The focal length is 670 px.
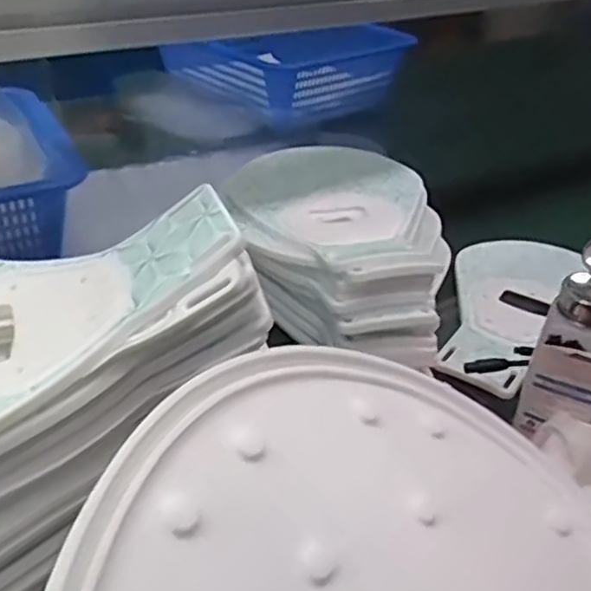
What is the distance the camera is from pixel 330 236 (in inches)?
20.65

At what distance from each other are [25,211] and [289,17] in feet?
0.98

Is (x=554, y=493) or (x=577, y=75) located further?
(x=577, y=75)

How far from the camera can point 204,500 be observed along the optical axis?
0.462 feet

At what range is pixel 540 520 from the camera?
0.20 meters

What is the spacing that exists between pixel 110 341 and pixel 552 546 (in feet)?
0.71

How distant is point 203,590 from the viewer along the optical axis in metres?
0.13

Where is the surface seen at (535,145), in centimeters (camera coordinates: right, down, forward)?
(48.5, -30.4, 134.1)

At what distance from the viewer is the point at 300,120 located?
0.93m

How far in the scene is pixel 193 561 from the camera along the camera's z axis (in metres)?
0.13

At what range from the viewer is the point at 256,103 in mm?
938

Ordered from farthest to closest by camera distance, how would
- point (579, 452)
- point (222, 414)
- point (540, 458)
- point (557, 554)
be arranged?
point (579, 452) → point (540, 458) → point (557, 554) → point (222, 414)

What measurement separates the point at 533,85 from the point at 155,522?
4.257ft

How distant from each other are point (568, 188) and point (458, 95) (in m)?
0.31

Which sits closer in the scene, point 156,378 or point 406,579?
point 406,579

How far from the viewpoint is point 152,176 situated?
841 millimetres

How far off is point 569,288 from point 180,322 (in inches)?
9.91

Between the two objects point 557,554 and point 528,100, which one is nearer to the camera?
point 557,554

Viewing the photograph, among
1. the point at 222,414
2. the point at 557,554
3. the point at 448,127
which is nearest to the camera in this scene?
the point at 222,414

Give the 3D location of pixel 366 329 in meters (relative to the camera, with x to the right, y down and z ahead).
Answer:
(0.050, 0.024, 0.462)

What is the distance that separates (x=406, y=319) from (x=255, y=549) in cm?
33.4

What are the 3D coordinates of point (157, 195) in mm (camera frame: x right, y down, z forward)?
(-166, -121, 803)

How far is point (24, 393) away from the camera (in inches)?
12.00
